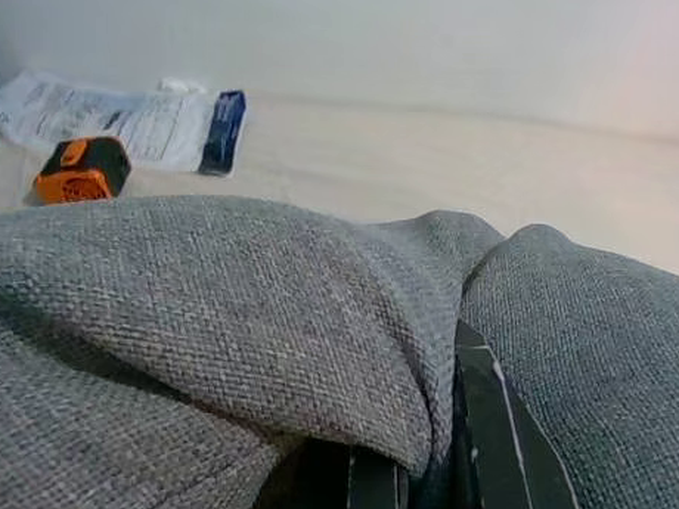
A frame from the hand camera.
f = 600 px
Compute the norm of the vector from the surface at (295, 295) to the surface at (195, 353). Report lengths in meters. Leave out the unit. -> 0.014
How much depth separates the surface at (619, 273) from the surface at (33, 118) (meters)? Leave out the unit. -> 0.644
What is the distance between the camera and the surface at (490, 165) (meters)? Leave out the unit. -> 0.827
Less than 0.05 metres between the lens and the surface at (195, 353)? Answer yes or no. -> no
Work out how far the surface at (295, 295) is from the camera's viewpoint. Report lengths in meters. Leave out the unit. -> 0.073
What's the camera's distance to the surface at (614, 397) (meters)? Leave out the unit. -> 0.085
